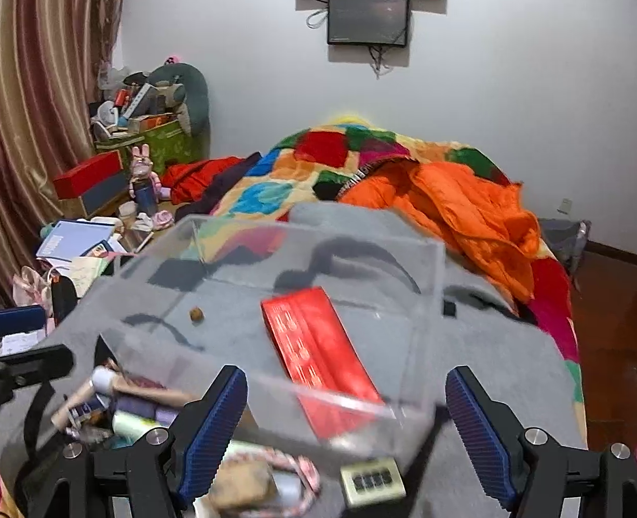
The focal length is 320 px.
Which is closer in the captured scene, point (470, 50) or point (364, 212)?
point (364, 212)

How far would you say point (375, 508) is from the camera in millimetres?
146

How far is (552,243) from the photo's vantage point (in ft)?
4.311

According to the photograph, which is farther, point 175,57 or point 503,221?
point 175,57

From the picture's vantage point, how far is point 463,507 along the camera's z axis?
0.449 ft

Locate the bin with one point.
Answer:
[418, 309]

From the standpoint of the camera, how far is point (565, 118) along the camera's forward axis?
1223 mm

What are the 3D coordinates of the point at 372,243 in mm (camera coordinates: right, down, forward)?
(45, -13, 269)

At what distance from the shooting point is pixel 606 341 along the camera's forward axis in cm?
97.7

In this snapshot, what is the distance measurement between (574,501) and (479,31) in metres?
1.784

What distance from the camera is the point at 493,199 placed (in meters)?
0.596

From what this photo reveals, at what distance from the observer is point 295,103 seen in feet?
5.484

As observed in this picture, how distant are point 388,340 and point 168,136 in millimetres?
1786

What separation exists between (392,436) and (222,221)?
251 mm

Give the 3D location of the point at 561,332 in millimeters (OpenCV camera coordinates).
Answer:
(470, 131, 478)

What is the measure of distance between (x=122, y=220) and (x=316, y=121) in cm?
116.7

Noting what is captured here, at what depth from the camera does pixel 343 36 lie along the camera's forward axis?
1322mm

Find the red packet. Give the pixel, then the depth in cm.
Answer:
(322, 350), 23.7 cm
